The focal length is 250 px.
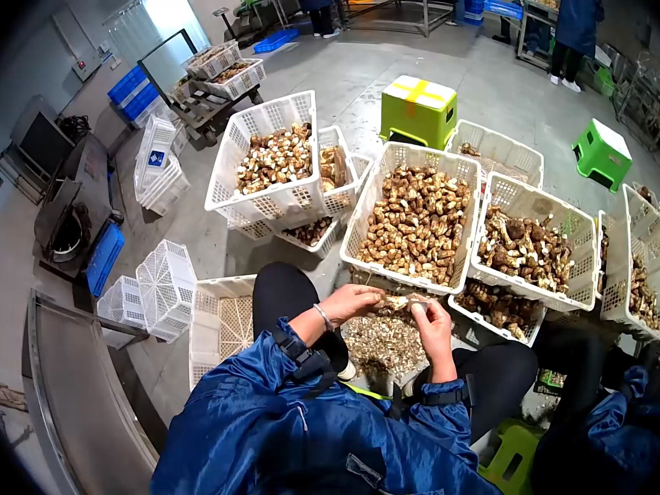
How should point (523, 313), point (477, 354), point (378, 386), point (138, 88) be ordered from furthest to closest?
point (138, 88) → point (378, 386) → point (523, 313) → point (477, 354)

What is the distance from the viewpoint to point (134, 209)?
2.01 m

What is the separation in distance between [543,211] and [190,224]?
6.238 feet

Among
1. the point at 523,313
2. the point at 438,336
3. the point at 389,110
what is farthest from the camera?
the point at 389,110

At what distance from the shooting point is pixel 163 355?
1148mm

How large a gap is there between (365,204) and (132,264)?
2022mm

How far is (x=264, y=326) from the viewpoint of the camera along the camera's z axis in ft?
2.01

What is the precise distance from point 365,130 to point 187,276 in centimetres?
135.1

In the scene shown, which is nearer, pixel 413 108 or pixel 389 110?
pixel 413 108

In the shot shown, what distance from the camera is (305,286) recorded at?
2.121 ft

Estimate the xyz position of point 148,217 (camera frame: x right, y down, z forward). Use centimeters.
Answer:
(-151.3, -24.3, 169.0)

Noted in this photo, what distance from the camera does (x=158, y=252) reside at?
121.2cm

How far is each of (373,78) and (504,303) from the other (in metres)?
1.99

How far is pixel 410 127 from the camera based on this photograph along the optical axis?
1.15 meters

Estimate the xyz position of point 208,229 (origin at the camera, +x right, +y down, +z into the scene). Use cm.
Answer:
(-71.7, -10.5, 137.1)

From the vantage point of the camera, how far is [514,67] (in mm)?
1671

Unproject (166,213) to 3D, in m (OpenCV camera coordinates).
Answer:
(-1.254, -0.251, 1.628)

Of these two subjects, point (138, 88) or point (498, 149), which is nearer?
point (498, 149)

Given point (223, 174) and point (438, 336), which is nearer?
point (438, 336)

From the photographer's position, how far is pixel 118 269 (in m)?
1.73

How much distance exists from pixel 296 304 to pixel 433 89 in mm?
1192

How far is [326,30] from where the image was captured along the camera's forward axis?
290.2cm

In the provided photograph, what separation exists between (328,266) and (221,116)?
158.0 centimetres
